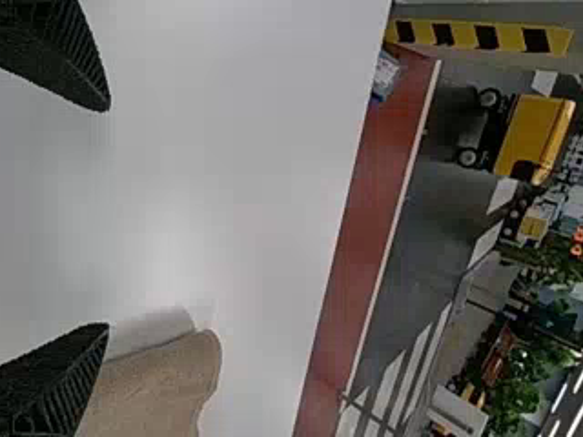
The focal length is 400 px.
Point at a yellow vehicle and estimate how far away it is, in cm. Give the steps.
Location: (509, 144)
Endpoints: (503, 174), (523, 95)
Size in pixels = sqrt((523 - 503)**2 + (174 - 95)**2) = 81 px
Physical size ~ 68.9 cm
Distance = focal length * physical size / size in pixels = 400 * 68.9 / 81 = 340.2 cm
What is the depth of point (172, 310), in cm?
35.0
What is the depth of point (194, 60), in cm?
28.3
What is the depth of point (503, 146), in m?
3.46
